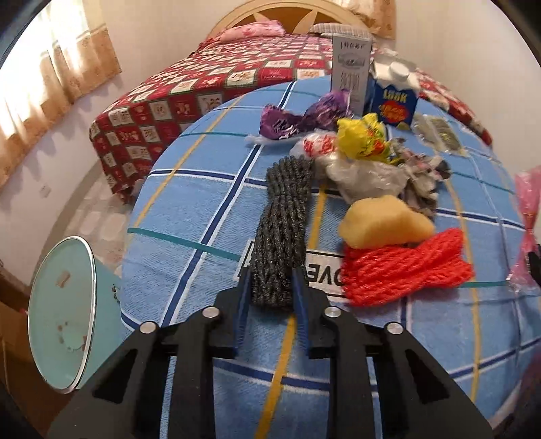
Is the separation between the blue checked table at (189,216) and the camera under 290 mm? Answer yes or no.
yes
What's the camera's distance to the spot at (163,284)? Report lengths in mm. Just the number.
136
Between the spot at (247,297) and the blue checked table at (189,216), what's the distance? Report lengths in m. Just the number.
0.105
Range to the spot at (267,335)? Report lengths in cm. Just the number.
11.5
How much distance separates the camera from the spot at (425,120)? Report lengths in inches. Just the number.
10.2
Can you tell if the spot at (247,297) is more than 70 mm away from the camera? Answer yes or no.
yes
